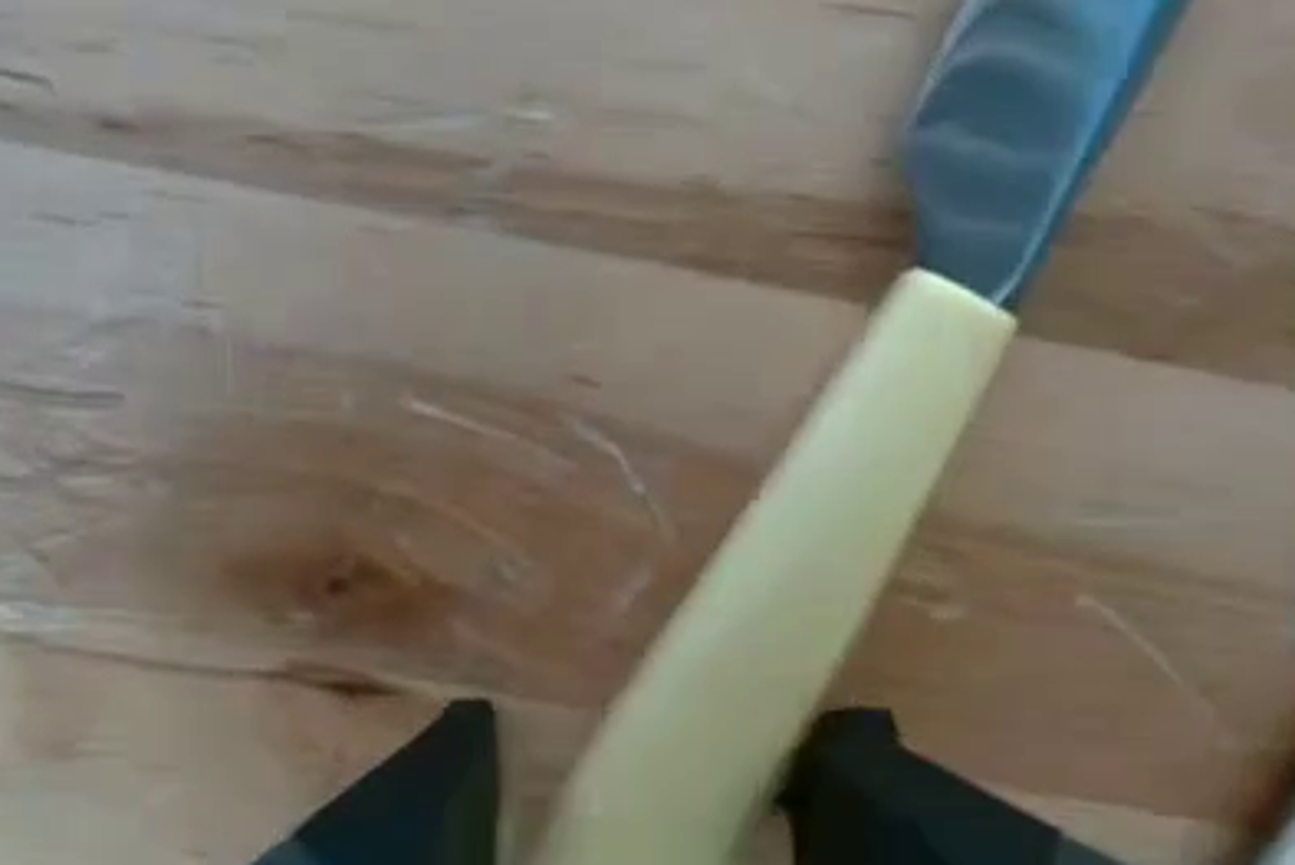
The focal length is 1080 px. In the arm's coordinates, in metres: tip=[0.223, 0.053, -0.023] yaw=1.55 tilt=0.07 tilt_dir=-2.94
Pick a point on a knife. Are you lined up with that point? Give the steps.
Knife: at (731, 685)
Going straight down, the gripper lands at: (642, 750)
Gap right in the image ≈ 0.006 m
Gap up in the image ≈ 0.013 m
Image right, in the arm's axes = (cos(yaw), sin(yaw)) = (cos(1.55), sin(1.55)) = (0.021, 1.000)
Image up, in the arm's axes = (-sin(yaw), cos(yaw)) = (-1.000, 0.021)
Move = gap right * image right + gap up * image up = 0.006 * (0.021, 1.000) + 0.013 * (-1.000, 0.021) = (-0.013, 0.006) m
Target = tip + move = (0.223, 0.053) + (-0.013, 0.006) = (0.210, 0.059) m
Length of the move = sqrt((-0.013)^2 + 0.006^2) = 0.014 m
Lined up (within 0.02 m)? 0.014 < 0.02, so yes
